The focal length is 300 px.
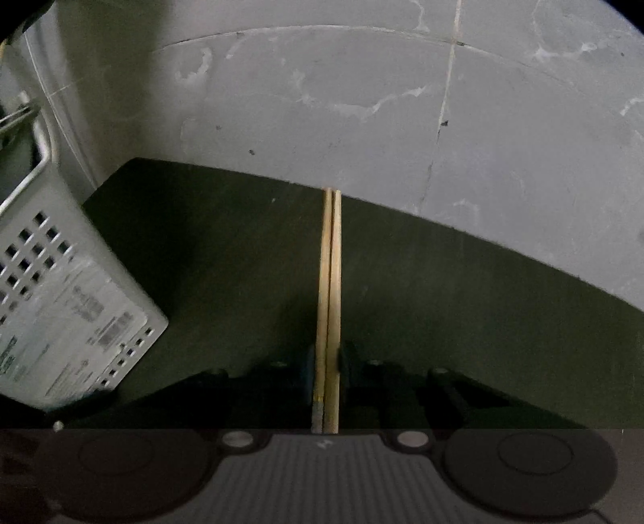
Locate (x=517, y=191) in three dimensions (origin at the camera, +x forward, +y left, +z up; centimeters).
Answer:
(17.7, -14.2, 6.3)

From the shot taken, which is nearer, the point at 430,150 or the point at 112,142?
the point at 430,150

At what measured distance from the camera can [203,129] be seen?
0.241 metres

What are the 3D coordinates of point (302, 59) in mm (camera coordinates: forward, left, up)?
(162, 15, 147)

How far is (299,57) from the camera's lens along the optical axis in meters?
0.160

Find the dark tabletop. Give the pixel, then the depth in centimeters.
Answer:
[442,302], 18.3 centimeters

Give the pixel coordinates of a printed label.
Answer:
[76,322]

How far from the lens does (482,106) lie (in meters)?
0.143

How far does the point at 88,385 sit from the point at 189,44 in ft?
0.844

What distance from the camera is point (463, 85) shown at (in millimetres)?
138

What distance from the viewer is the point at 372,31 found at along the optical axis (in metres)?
0.131

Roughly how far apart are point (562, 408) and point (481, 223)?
0.508ft

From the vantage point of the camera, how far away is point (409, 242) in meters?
0.212

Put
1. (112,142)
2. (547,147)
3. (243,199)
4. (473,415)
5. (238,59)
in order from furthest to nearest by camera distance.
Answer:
(112,142), (243,199), (238,59), (547,147), (473,415)

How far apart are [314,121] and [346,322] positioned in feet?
0.482

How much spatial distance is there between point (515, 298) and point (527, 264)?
40mm

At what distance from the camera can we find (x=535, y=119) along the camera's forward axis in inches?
5.17

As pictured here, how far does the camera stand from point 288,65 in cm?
16.8

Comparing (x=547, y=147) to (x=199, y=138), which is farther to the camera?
(x=199, y=138)
